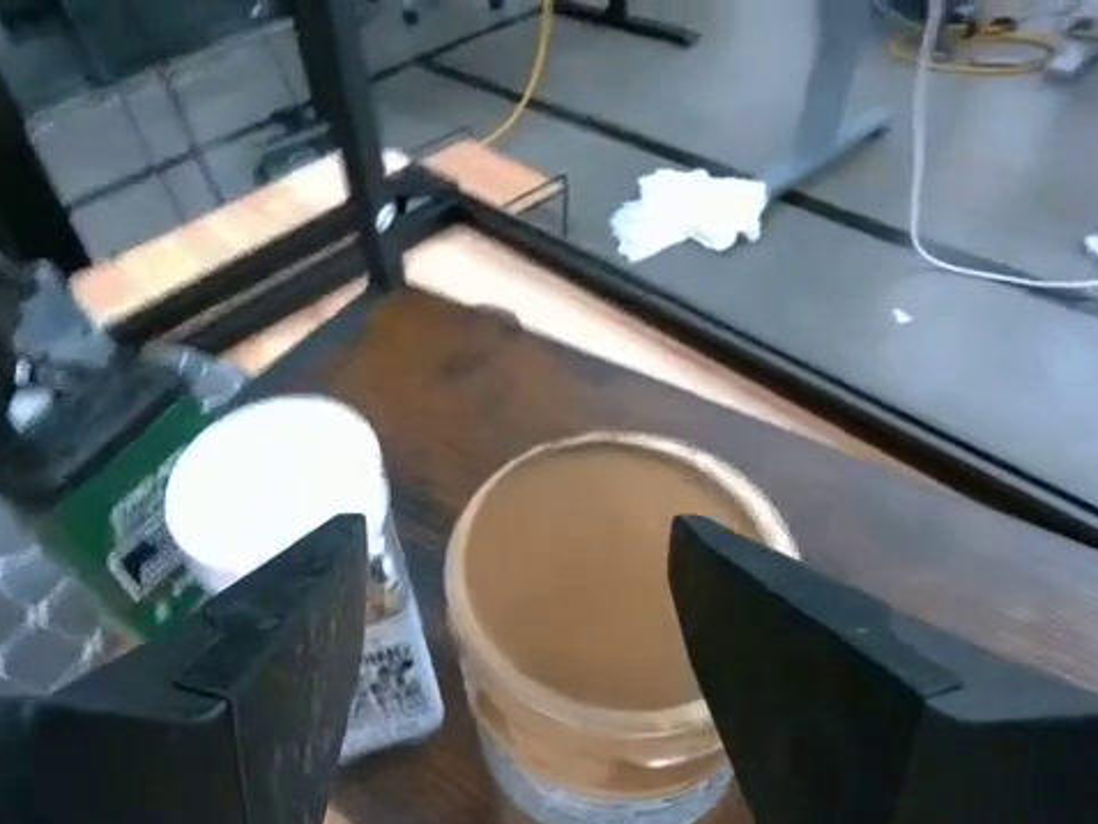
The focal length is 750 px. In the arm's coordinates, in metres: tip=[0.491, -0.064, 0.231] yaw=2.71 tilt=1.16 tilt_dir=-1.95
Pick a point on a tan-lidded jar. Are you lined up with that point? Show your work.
Tan-lidded jar: at (601, 744)
Going straight down, the gripper lands at: (530, 616)
Error right in the image ≈ 0.010 m
Error up in the image ≈ -0.019 m
Image right, in the arm's axes = (cos(yaw), sin(yaw)) = (cos(2.71), sin(2.71)) = (-0.908, 0.418)
Image up, in the arm's axes = (-sin(yaw), cos(yaw)) = (-0.418, -0.908)
Move = error right × image right + error up × image up = 0.010 × (-0.908, 0.418) + (-0.019) × (-0.418, -0.908) = (-0.001, 0.021) m
New position = tip + move = (0.491, -0.064) + (-0.001, 0.021) = (0.490, -0.043) m
Distance to move = √((-0.001)² + 0.021²) = 0.021 m
Lined up (within 0.02 m)? 0.021 ≥ 0.02, so no
